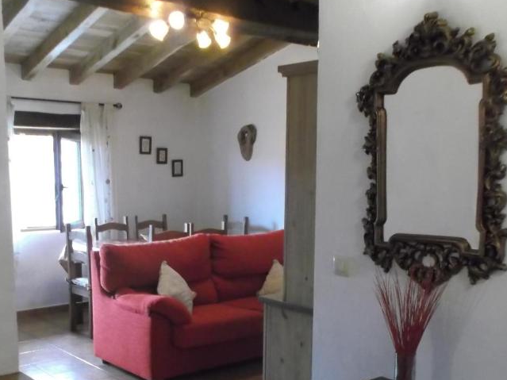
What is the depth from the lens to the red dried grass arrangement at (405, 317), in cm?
227.0
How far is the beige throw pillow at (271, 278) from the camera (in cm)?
535.2
